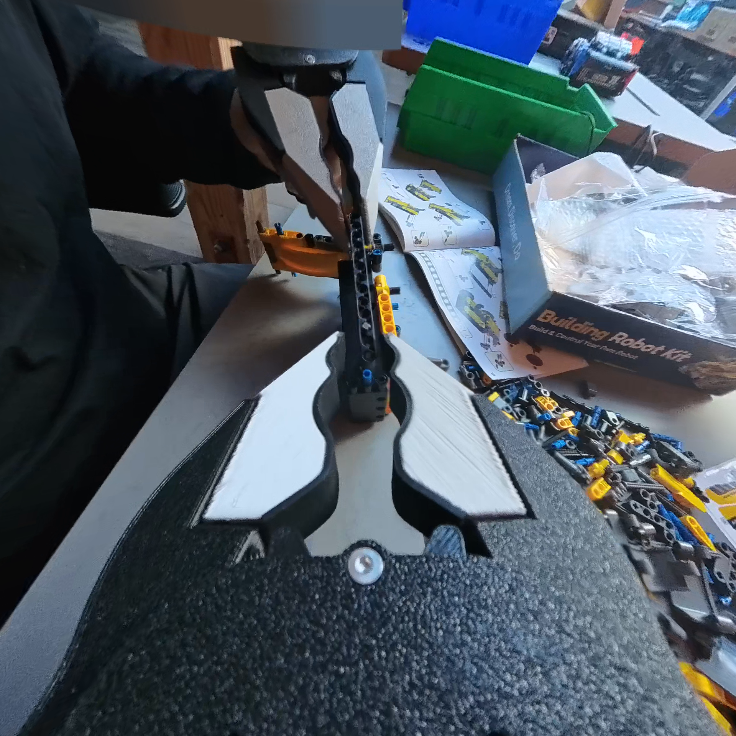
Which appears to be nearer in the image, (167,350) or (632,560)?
(632,560)

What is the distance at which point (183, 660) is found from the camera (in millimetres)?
41

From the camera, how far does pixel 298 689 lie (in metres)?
0.039

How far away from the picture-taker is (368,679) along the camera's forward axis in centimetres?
4.0

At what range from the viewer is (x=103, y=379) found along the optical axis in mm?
226

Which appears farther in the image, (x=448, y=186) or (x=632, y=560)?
(x=448, y=186)

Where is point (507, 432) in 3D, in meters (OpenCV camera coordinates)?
(0.038, 0.017, 0.083)

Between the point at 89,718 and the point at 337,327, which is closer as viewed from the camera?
the point at 89,718

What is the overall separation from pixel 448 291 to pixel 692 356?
218 millimetres

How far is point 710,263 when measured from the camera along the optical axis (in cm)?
28.2

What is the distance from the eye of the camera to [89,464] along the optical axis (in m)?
0.213

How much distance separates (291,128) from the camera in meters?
0.184

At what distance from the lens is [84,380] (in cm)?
21.2

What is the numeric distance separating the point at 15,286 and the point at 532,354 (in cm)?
37.7

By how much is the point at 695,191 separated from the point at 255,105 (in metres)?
0.372

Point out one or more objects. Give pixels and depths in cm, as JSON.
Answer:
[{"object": "orange curved panel", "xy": [298, 251], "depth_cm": 23.0}, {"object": "kit box", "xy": [597, 342], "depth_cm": 27.7}, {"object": "open instruction booklet", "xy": [446, 223], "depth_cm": 37.0}, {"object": "assembly", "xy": [360, 303], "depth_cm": 17.0}]

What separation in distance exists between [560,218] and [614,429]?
25.9 centimetres

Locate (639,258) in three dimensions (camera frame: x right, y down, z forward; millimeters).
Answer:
(308, -125, 351)
